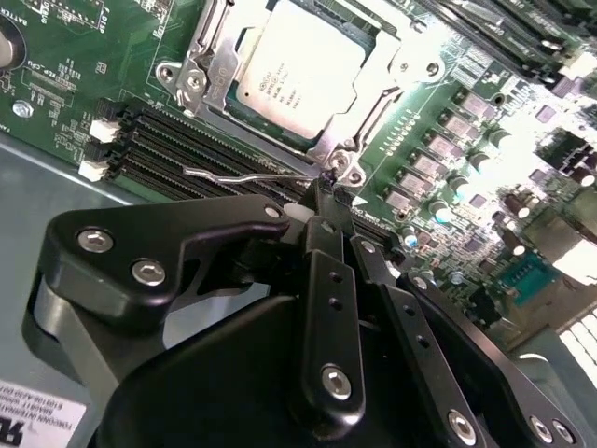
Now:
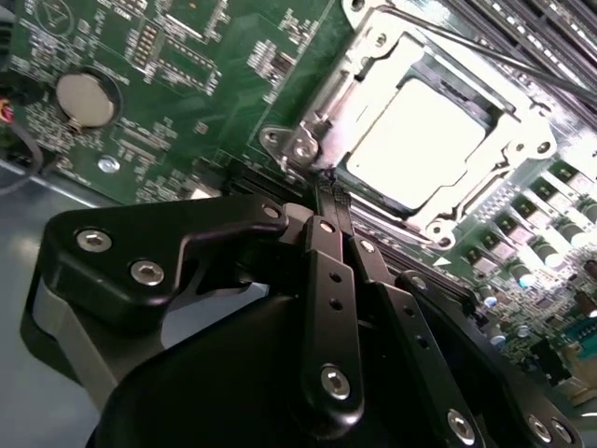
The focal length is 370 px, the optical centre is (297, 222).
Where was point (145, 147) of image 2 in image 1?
[54, 89]
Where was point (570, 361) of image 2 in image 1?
[508, 309]
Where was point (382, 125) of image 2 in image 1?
[263, 50]
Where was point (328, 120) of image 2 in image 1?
[210, 49]
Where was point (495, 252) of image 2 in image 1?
[405, 185]
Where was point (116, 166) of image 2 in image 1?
[29, 110]
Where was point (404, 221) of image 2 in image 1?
[306, 154]
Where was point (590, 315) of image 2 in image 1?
[515, 252]
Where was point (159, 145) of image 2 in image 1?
[66, 87]
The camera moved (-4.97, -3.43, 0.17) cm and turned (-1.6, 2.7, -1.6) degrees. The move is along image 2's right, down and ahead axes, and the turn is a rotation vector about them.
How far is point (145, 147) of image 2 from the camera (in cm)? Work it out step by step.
In image 1: (54, 89)
Lens distortion: small
Without the rotation = (54, 89) rotated by (1.6, -2.7, 1.6) degrees = (30, 65)
Shift in x = 30 - 145 = -115 px
Pixels from centre = 30 - 297 = -267 px
Depth = (focal length × move right - pixels from centre × move ahead) / shift = (370 × (-4.97) - (-267) × 0.17) / (-115) = (-1838.9 - (-45.39)) / (-115) = -1793.51 / (-115) = 15.6 cm
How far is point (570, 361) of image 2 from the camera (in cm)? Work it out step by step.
In image 1: (508, 309)
Lens distortion: small
Without the rotation = (508, 309) rotated by (1.6, -2.7, 1.6) degrees = (482, 302)
Shift in x = 482 - 570 = -88 px
Pixels from centre = 482 - 297 = 185 px
Depth = (focal length × move right - pixels from centre × move ahead) / shift = (370 × (-4.97) - 185 × 0.17) / (-88) = (-1838.9 - 31.45) / (-88) = -1870.35 / (-88) = 21.3 cm
